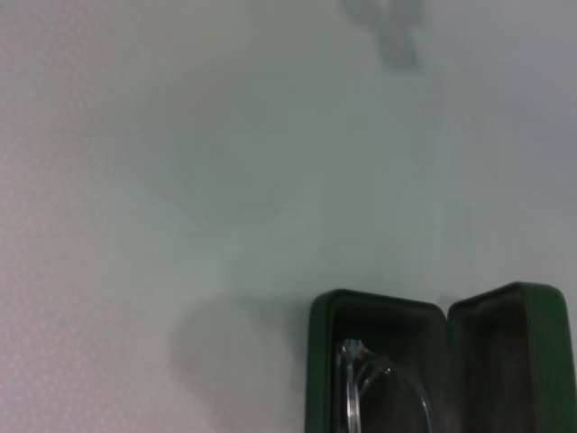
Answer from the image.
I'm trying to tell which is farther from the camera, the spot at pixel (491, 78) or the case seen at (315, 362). The spot at pixel (491, 78) is further away.
